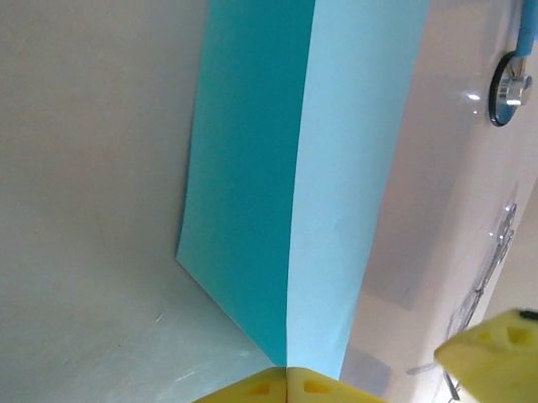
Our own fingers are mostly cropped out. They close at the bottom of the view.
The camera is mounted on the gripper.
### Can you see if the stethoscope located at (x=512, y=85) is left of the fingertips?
Nope

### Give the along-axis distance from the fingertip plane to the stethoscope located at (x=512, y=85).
Roughly 0.198 m

